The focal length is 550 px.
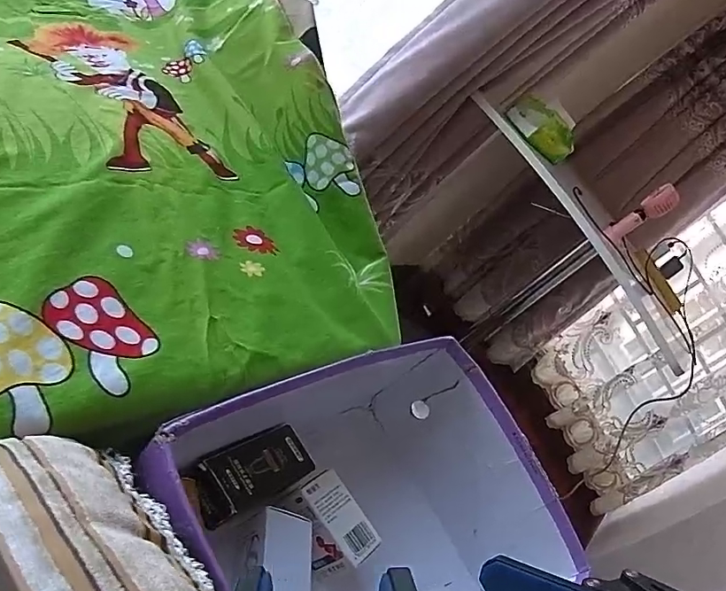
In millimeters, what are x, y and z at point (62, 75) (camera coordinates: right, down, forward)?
(-237, -200, 382)

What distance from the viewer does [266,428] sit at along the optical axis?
0.362 metres

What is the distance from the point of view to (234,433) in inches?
12.44

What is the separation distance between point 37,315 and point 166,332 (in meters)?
0.071

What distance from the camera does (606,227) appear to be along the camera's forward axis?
3.678ft

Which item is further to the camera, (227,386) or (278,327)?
(278,327)

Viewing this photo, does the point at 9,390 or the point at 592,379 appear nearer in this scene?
the point at 9,390

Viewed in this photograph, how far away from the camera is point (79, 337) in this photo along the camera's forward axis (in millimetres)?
241

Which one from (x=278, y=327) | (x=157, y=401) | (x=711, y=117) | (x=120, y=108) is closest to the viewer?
(x=157, y=401)

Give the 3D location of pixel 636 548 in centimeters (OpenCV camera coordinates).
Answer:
(78.1, 64.6, 126.6)

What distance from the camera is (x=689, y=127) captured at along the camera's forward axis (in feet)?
4.355

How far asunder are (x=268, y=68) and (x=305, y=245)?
0.209m

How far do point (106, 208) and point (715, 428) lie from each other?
177.3cm

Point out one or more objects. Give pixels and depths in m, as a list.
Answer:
- purple box (508,499): 0.445 m

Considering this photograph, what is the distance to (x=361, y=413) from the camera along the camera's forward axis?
502 millimetres

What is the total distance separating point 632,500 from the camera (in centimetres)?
155.8

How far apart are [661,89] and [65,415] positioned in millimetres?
1680

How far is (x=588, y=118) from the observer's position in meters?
1.482
